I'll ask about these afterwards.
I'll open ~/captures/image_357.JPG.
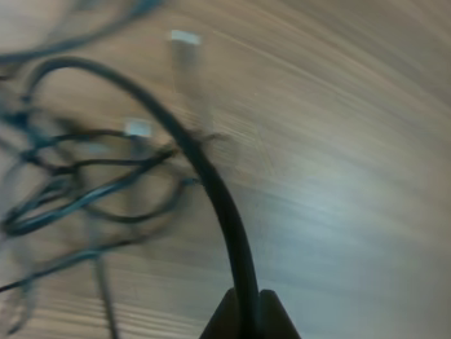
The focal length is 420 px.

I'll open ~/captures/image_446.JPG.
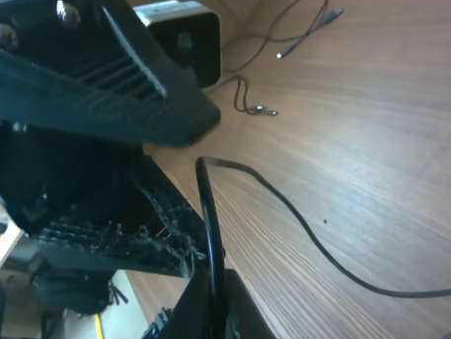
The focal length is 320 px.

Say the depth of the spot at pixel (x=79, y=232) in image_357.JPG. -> approx. 314 millimetres
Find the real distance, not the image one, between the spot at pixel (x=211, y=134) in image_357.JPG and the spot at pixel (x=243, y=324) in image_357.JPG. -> approx. 267 millimetres
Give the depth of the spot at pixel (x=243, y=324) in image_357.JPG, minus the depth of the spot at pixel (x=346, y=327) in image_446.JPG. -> -305 millimetres
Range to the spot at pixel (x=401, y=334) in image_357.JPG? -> approx. 484 millimetres
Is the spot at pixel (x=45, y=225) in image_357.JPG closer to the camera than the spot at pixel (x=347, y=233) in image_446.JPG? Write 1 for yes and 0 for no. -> 1
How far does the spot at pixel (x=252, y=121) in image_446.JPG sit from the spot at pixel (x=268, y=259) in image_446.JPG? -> approx. 291 millimetres
